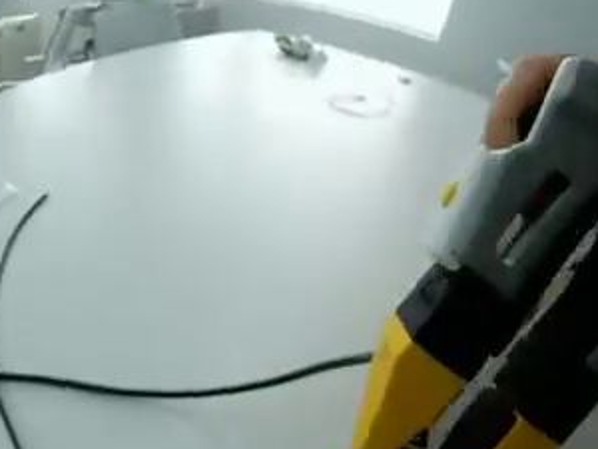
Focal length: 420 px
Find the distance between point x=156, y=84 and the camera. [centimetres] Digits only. 97.5
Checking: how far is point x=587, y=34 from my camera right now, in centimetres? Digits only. 160.5
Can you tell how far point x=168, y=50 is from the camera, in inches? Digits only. 53.4
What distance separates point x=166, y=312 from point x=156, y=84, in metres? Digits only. 0.778
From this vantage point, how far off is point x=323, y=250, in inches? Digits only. 19.2
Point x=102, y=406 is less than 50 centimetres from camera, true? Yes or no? yes
